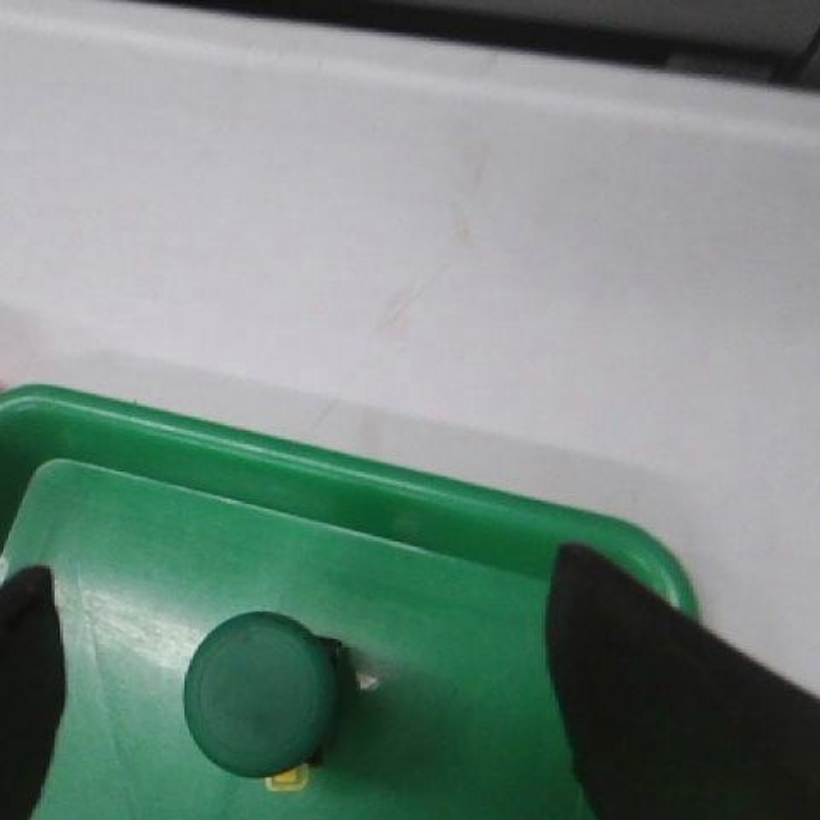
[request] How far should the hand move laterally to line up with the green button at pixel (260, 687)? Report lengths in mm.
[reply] left by 12
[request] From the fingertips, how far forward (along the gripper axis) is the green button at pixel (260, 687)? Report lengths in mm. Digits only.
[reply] 73
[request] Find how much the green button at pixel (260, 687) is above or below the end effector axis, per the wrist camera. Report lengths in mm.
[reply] down by 72
